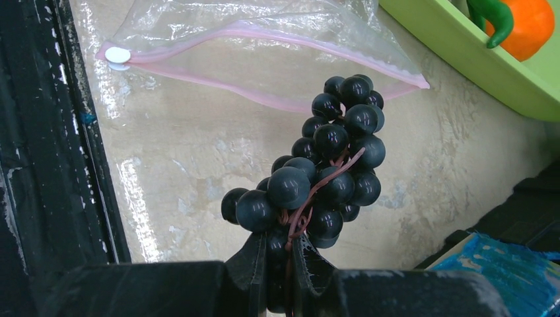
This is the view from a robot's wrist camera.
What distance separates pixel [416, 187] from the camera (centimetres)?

About 33.1 cm from the camera.

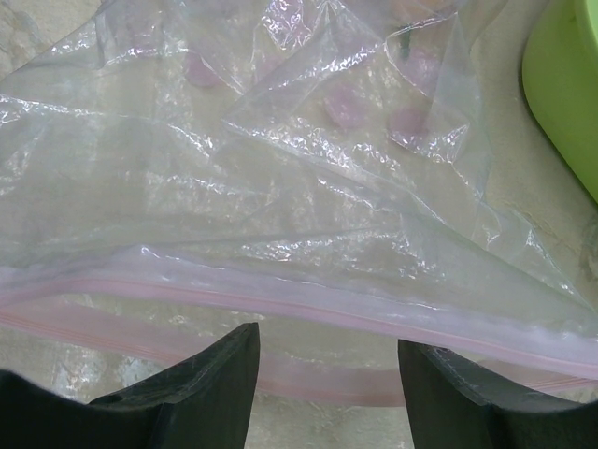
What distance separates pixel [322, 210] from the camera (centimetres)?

About 21.5 cm from the camera.

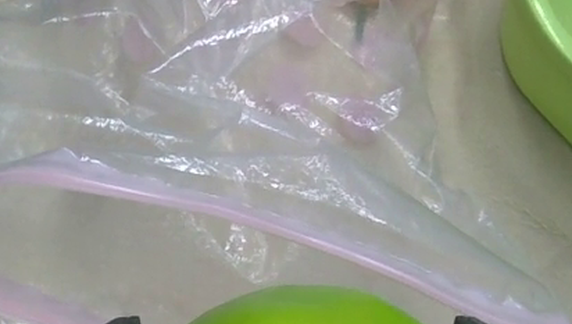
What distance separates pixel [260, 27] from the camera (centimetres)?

About 30.5 cm from the camera.

